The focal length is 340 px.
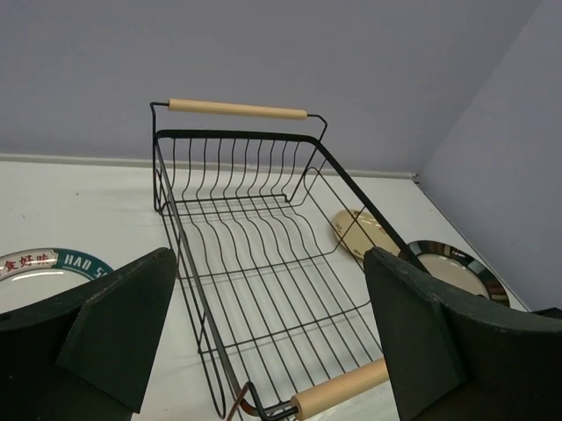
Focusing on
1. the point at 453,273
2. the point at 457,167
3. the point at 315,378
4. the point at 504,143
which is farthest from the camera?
the point at 457,167

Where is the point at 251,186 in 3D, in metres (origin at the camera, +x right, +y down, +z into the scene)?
(-0.068, -0.062, 0.732)

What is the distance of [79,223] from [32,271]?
107 mm

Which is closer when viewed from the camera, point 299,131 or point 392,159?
point 299,131

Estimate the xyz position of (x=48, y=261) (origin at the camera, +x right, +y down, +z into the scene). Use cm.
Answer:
(-32.1, 6.3, 46.4)

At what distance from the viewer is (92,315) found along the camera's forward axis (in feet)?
0.282

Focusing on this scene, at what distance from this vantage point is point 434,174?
100.9 centimetres

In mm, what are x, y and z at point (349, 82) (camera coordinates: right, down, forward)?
(144, -289, 739)

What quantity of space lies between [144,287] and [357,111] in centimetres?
77.0

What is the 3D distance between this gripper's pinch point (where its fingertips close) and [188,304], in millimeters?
383

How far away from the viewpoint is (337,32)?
0.653m

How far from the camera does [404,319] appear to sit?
10.5 centimetres

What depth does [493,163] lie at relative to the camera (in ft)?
2.806

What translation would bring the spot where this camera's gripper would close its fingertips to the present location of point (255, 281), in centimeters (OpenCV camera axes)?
(-3.9, 9.1, 41.5)

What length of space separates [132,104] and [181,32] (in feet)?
0.519

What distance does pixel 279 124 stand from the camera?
0.758 meters

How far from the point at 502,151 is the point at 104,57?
0.880 meters

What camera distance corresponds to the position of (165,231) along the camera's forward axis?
1.909 feet

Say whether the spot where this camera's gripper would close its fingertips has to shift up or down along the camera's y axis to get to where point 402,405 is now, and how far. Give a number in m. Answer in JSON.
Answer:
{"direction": "down", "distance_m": 0.044}

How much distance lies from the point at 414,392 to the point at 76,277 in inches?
19.37

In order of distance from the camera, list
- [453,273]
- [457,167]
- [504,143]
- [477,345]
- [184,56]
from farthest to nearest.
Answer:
1. [457,167]
2. [504,143]
3. [453,273]
4. [184,56]
5. [477,345]

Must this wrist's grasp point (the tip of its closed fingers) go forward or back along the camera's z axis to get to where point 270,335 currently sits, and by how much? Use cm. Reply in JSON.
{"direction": "forward", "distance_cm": 34.9}

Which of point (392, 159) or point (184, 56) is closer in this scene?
point (184, 56)

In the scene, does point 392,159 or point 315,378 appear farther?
point 392,159

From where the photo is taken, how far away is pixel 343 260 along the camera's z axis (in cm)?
66.5

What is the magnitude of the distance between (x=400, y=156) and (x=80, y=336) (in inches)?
38.64

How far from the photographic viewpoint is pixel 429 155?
100.3 centimetres
